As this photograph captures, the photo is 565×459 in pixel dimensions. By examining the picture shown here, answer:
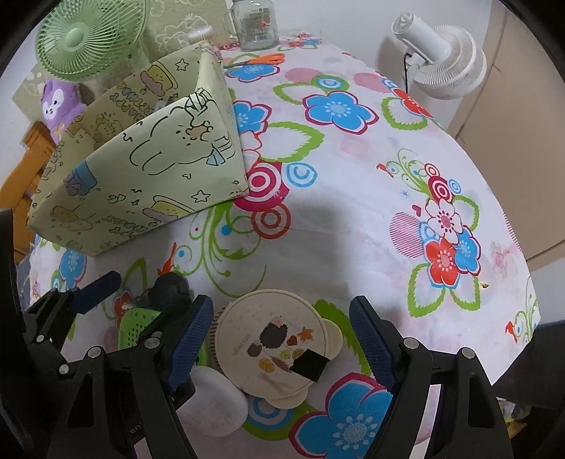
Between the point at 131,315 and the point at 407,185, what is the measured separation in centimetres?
26.0

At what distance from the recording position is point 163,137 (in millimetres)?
94

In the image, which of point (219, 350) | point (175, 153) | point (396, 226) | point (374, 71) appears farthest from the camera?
point (374, 71)

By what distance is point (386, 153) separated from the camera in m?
0.17

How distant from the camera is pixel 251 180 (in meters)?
0.18

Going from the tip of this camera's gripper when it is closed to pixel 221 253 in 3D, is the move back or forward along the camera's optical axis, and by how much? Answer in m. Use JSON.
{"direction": "forward", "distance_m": 0.032}

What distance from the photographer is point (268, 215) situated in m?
0.17

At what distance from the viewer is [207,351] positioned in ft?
0.44

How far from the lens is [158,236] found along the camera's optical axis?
174mm

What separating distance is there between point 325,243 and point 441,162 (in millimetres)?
154

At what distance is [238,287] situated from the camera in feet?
0.49

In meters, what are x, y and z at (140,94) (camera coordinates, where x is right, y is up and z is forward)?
(-0.157, 0.165, 0.163)

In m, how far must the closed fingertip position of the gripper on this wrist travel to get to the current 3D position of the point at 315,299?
0.03

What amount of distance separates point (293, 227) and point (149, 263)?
0.420 ft

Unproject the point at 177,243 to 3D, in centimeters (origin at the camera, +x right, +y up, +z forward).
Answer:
(-8.7, -0.1, 16.9)

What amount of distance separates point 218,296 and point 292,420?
10.6 centimetres

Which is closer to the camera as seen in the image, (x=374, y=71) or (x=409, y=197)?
(x=409, y=197)

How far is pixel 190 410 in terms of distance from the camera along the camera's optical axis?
0.10m

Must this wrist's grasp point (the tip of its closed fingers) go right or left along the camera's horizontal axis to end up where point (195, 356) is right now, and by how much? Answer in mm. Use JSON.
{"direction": "left", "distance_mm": 40}

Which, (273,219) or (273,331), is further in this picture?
(273,219)

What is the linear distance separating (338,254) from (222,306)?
0.09 meters

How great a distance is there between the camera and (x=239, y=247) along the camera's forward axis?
6.31 inches

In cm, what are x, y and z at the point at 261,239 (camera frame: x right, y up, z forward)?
(-1.5, 0.2, 16.1)

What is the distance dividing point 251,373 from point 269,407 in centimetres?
3.2

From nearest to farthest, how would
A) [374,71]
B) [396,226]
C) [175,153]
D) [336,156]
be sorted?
[175,153] < [396,226] < [336,156] < [374,71]

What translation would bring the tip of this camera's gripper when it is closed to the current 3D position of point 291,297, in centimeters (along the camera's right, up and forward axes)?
(0.6, 0.1, 0.8)
